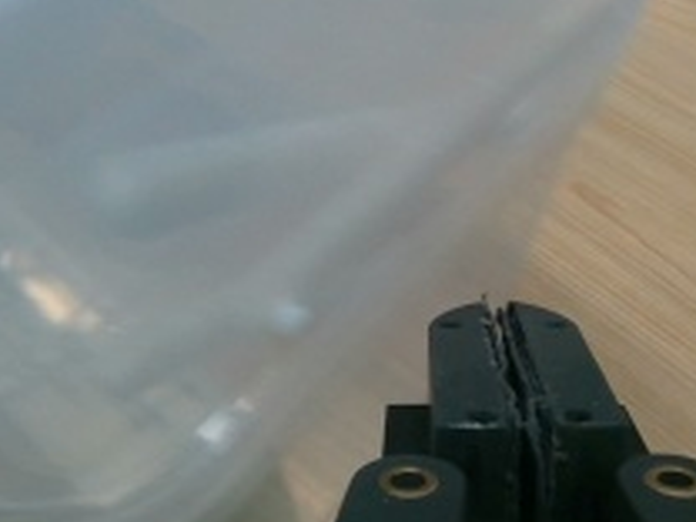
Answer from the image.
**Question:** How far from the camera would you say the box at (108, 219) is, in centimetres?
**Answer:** ~26.8 cm

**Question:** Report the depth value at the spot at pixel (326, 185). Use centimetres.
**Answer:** ~27.4 cm

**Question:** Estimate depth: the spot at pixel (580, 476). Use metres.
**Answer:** ~0.074 m

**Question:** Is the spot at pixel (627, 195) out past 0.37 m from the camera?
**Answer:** No

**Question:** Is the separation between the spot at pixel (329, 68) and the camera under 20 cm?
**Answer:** No

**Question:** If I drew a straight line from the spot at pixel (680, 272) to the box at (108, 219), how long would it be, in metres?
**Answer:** ~0.207 m

